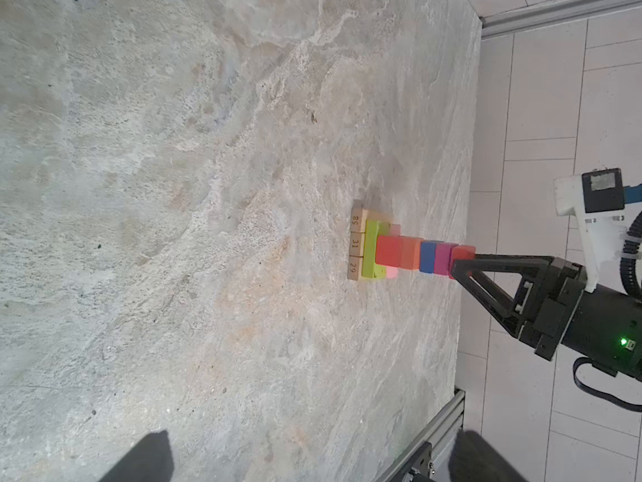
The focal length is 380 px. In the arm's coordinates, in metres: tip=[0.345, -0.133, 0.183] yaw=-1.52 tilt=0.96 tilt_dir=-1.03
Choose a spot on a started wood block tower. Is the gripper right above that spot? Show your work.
Started wood block tower: pixel (384, 251)
Going straight down, the gripper lands at: (49, 323)
Offset right in the picture ~ 0.298 m
Offset up in the picture ~ 0.012 m
Picture right, in the arm's axes = (cos(yaw), sin(yaw)) = (cos(-1.52), sin(-1.52)) = (0.051, -0.999)
Picture up, in the arm's axes = (-sin(yaw), cos(yaw)) = (0.999, 0.051)
Move = offset right * picture right + offset up * picture up = 0.298 * (0.051, -0.999) + 0.012 * (0.999, 0.051) = (0.027, -0.297) m
Target = tip + move = (0.345, -0.133) + (0.027, -0.297) = (0.372, -0.430) m
Distance to move = sqrt(0.027**2 + (-0.297)**2) = 0.298 m
Lined up (within 0.02 m)? 0.298 >= 0.02, so no
